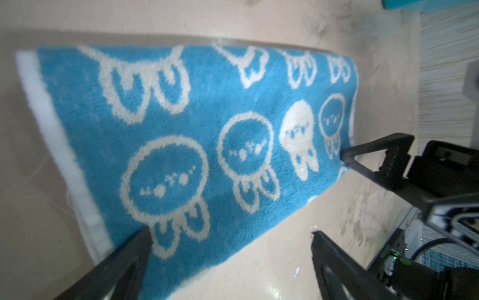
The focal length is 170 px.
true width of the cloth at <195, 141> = 0.135 m
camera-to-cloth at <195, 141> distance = 0.106 m
